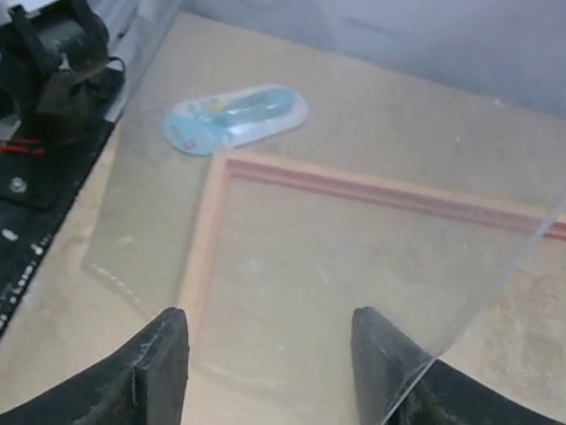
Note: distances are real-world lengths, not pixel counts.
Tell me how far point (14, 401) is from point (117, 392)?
0.414 metres

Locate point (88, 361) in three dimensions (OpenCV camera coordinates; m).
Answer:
(-0.160, 0.122, 0.468)

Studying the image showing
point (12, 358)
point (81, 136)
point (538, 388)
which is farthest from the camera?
point (81, 136)

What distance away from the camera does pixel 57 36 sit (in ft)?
1.587

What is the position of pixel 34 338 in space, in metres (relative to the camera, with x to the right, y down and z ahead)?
(-0.206, 0.104, 0.472)

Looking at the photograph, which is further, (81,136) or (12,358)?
(81,136)

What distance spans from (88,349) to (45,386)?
4.4cm

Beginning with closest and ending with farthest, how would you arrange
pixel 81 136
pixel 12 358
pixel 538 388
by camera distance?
pixel 12 358
pixel 538 388
pixel 81 136

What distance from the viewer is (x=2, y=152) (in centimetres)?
56.4

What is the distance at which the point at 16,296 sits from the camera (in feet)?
1.601

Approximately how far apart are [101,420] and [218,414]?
0.388 m

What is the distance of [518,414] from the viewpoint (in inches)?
3.13

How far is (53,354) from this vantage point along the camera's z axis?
46.6 centimetres

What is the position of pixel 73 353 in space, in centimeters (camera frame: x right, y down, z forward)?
(-17.3, 11.6, 47.0)

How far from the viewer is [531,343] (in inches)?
21.41

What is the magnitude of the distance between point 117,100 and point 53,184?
131mm

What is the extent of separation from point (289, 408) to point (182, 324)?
33.9 centimetres

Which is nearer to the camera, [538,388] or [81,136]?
[538,388]

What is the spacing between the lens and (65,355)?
0.468 m

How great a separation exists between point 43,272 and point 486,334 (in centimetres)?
40.8

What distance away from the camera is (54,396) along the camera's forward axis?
3.44 inches

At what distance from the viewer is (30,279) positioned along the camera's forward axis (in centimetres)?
50.1
